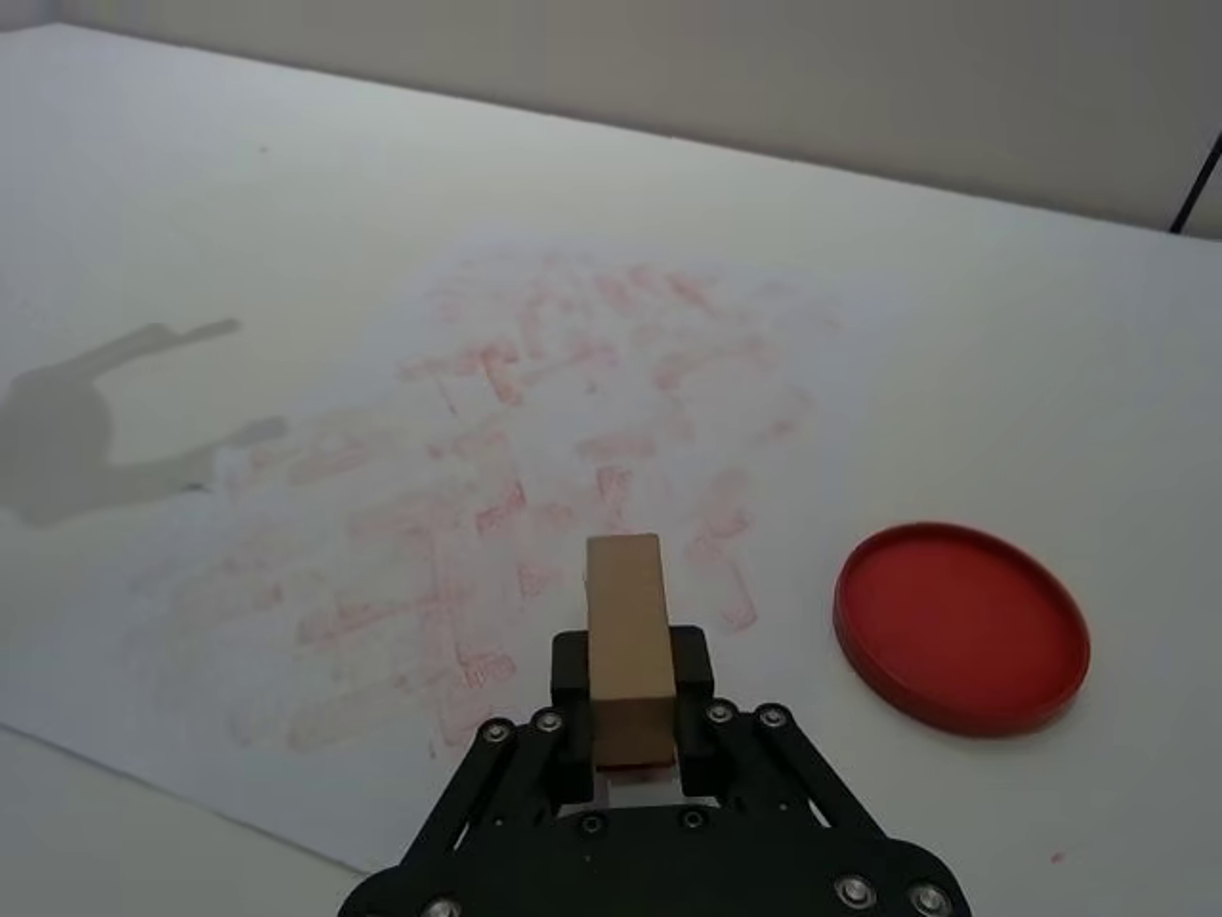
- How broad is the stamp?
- 0.7 inches.
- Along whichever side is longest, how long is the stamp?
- 2.0 inches.
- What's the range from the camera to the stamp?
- 6.2 inches.
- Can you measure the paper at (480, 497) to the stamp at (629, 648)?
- 3.9 inches.
